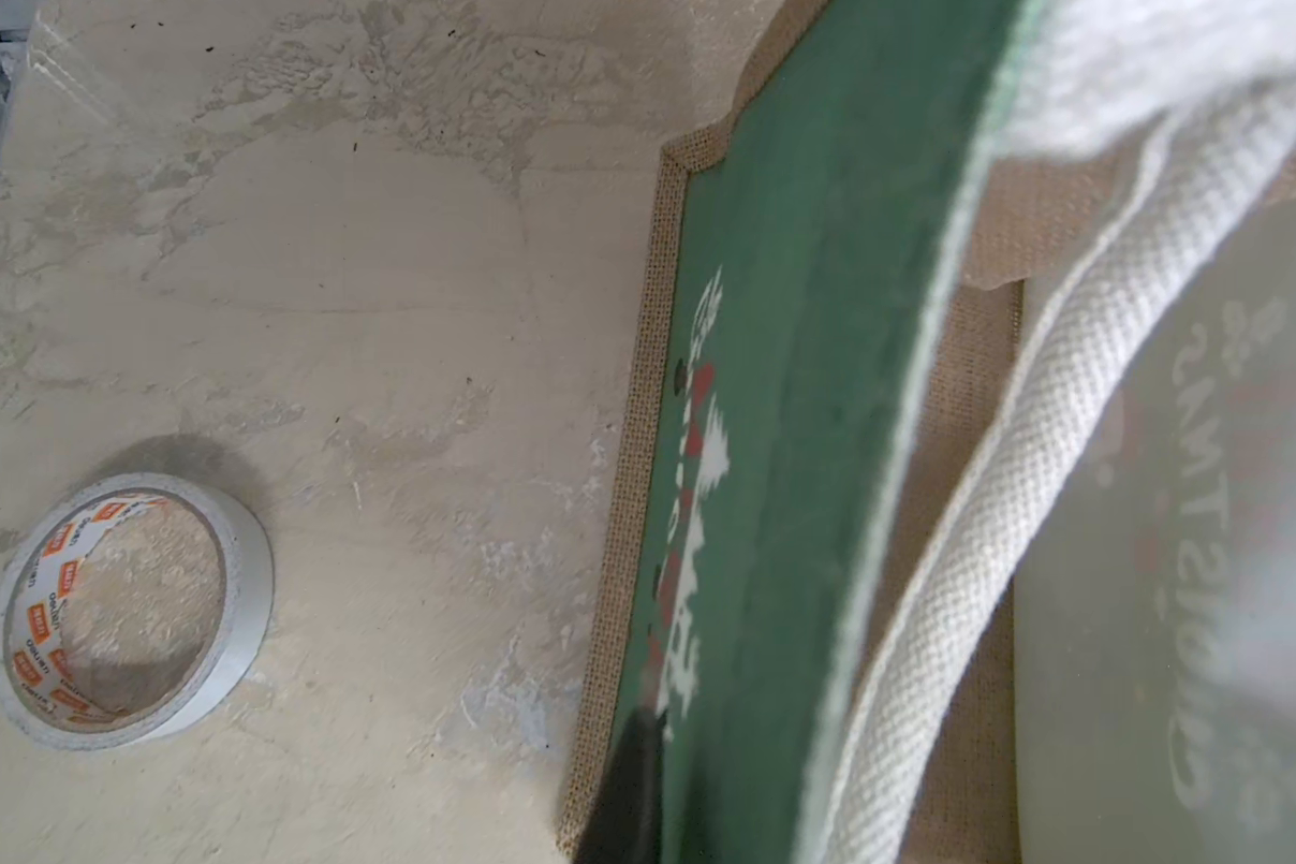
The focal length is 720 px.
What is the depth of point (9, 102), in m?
0.37
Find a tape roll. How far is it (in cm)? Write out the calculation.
Position in the image: (47, 706)
Opposite edges: (3, 579), (256, 654)
Apparent size = sqrt((256 - 3)^2 + (654 - 579)^2) = 264 px
Physical size ≈ 9.6 cm
Depth = focal length * physical size / apparent size = 720 * 9.6 / 264 = 26.2 cm
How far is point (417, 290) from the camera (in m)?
0.33
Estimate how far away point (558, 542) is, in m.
0.30
